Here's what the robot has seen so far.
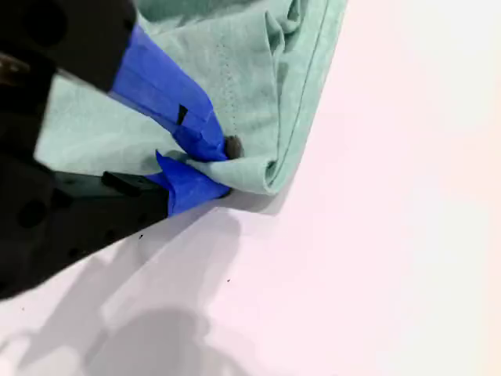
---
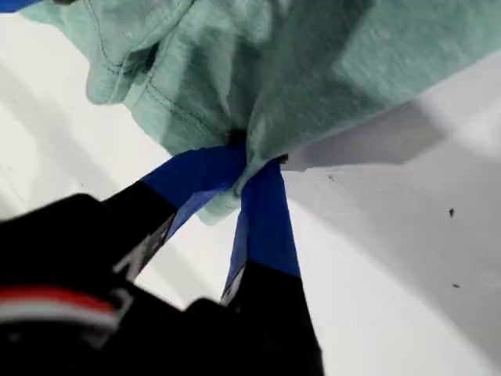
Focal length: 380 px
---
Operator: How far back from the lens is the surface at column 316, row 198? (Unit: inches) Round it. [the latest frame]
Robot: 6 inches
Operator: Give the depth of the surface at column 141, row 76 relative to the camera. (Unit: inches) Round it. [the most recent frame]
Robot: 7 inches
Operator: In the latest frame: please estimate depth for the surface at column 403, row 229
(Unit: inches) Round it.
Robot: 6 inches
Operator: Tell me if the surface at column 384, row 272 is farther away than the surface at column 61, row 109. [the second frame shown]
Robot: no
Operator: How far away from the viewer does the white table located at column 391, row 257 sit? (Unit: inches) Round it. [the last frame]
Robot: 6 inches
